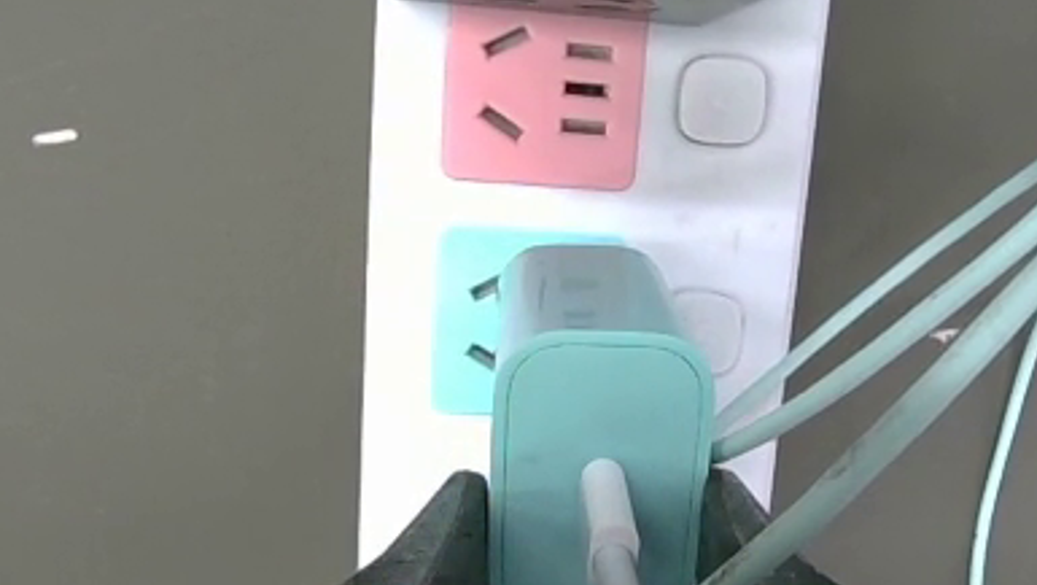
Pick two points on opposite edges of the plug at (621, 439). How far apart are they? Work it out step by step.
Actual span: about 2.7 cm
Edges: (493, 432), (711, 445)
Apparent span = sqrt((711 - 493)^2 + (445 - 432)^2) = 218 px
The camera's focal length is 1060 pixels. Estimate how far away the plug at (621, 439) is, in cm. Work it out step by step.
Distance from the camera = focal length * actual span / apparent span = 1060 * 2.7 / 218 = 13.1 cm
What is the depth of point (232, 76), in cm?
20.1
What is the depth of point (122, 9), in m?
0.196
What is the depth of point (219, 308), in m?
0.211
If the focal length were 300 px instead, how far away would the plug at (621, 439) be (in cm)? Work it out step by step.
Distance from the camera = focal length * actual span / apparent span = 300 * 2.7 / 218 = 3.7 cm
